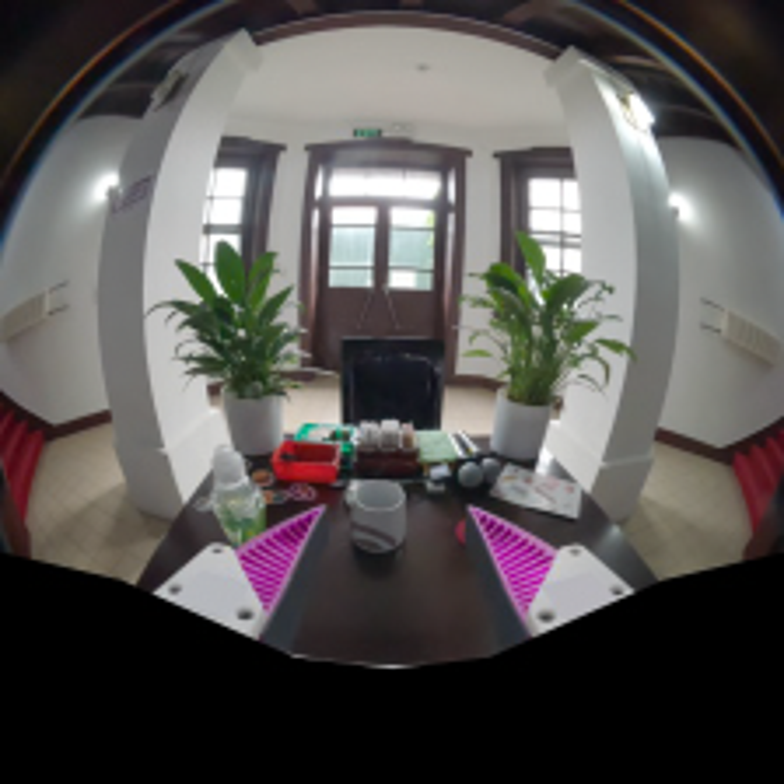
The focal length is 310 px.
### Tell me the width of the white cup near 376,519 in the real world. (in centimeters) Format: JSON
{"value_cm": 8.2}

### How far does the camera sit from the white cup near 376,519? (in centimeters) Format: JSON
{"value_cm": 43.5}

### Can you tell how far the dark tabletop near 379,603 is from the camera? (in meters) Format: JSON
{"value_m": 0.354}

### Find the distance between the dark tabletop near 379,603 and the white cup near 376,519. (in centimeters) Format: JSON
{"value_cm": 13.3}

